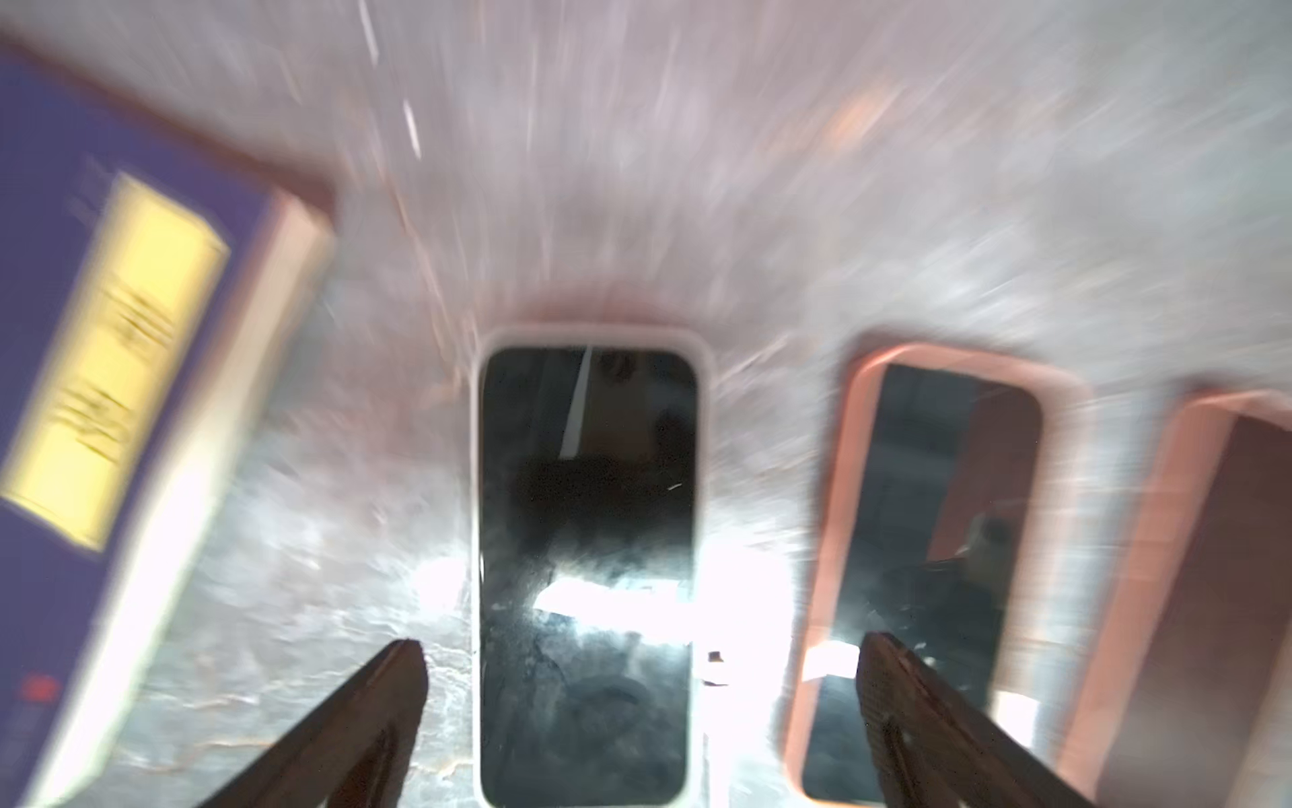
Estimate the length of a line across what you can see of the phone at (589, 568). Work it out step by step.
Actual span ≈ 7.2 cm
Edges: (478, 568), (693, 568)
Span in pixels = 693 - 478 = 215 px
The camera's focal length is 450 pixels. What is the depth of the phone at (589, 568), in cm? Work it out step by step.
Depth = focal length * actual span / span in pixels = 450 * 7.2 / 215 = 15.1 cm
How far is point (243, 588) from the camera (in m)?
0.148
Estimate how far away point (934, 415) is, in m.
0.154
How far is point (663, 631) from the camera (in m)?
0.156
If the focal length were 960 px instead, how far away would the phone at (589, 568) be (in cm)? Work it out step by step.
Depth = focal length * actual span / span in pixels = 960 * 7.2 / 215 = 32.1 cm
